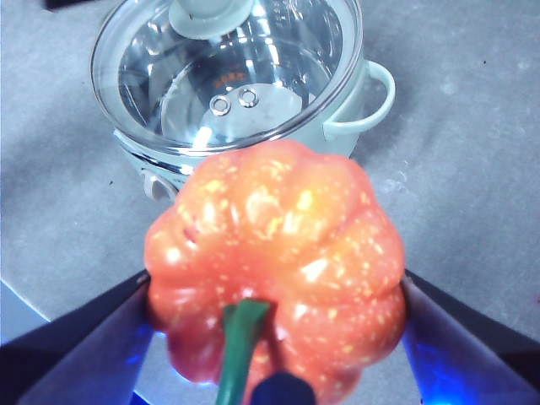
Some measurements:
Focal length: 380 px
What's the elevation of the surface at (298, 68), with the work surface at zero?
1.5 inches
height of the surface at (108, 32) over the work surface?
5.3 inches
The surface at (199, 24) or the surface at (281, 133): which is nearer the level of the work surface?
the surface at (281, 133)
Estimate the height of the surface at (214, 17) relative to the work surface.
6.6 inches
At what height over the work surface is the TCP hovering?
9.4 inches
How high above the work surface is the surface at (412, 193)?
0.0 inches
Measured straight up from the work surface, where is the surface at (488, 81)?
0.0 inches
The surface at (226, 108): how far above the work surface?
0.9 inches
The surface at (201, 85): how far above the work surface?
1.5 inches
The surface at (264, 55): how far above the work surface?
2.1 inches
